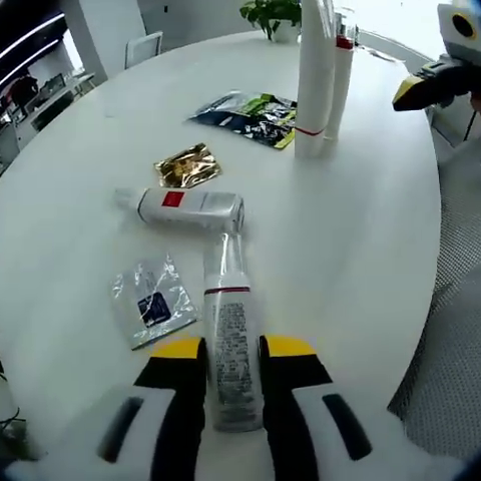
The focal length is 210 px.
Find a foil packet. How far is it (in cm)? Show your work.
Position in the image: (193, 165)
Edge pixels: (160, 182), (214, 156)
Span in pixels = sqrt((214 - 160)^2 + (182 - 156)^2) = 60 px
Actual span ≈ 6.3 cm
Distance = focal length * actual span / span in pixels = 210 * 6.3 / 60 = 22.1 cm
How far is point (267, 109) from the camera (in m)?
0.255
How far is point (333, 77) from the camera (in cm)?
12.6
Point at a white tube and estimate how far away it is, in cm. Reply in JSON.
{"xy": [231, 328], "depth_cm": 10.0}
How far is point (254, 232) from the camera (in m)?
0.168
